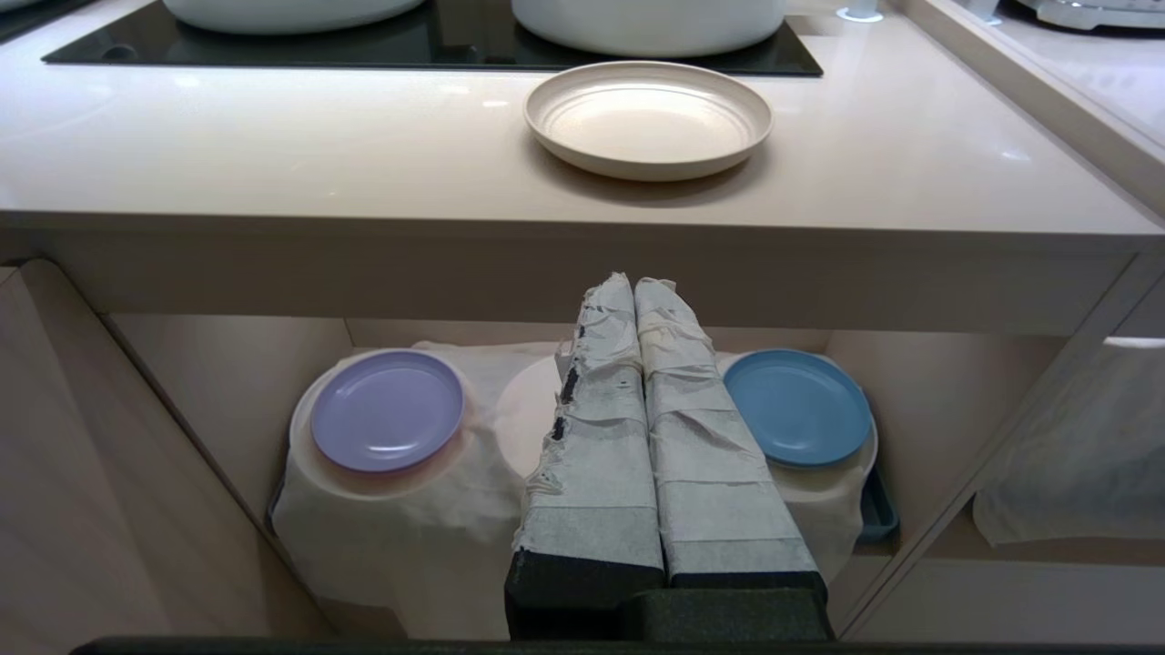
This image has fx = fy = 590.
(1) Does the width of the lilac plate at [387, 410] exceed 8 cm? Write 1 for yes and 0 for no.
Solution: 1
(2) hey which is further back, the cream-beige plate at [647, 116] or the lilac plate at [387, 410]
Solution: lilac plate
(3) What is the Euclidean distance between the blue plate at [796, 406] and the counter in centimeters? Digits only.
Solution: 69.4
